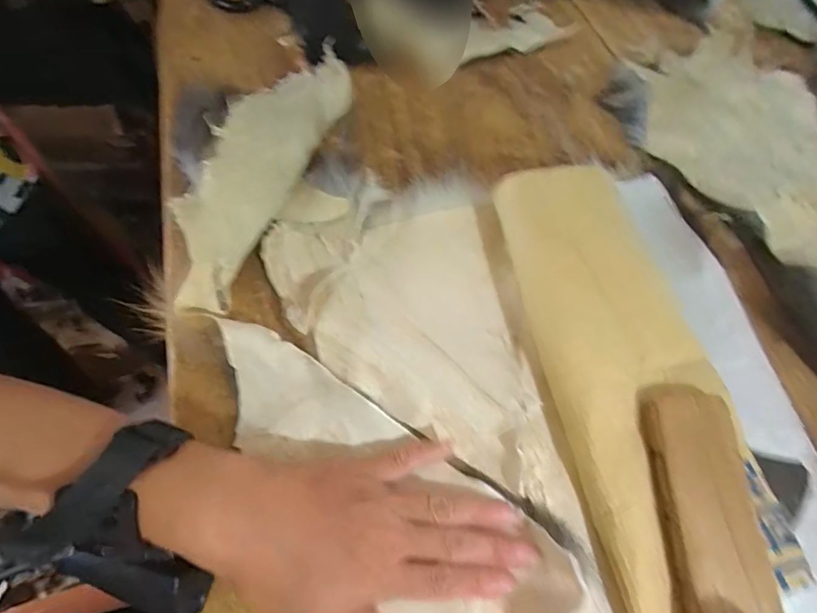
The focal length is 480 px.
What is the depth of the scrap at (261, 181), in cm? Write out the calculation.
Endpoints: (329, 50), (175, 307)
Physical span ~ 22.3 cm
Span in pixels = sqrt((329 - 175)**2 + (307 - 50)**2) = 300 px
Depth = focal length * physical span / span in pixels = 480 * 22.3 / 300 = 35.7 cm
